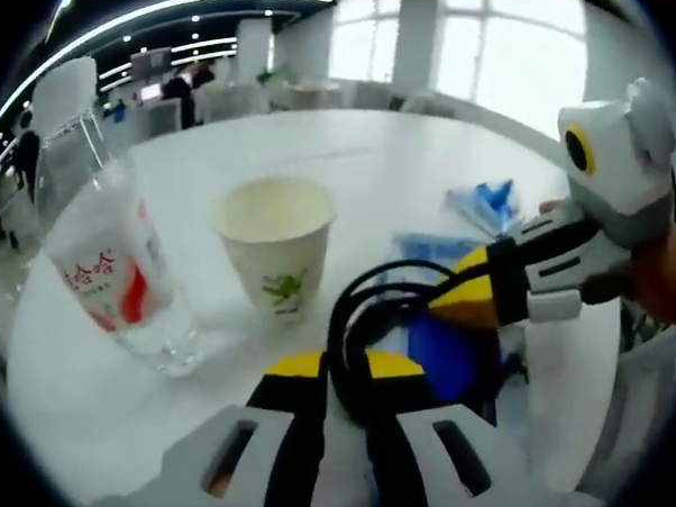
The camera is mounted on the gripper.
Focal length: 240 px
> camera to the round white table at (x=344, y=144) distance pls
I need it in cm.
48.5
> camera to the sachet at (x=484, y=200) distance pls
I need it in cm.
26.0
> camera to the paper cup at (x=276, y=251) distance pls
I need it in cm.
10.7
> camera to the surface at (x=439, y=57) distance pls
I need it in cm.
182.5
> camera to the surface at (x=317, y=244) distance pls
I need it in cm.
12.0
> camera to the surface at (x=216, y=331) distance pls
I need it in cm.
14.6
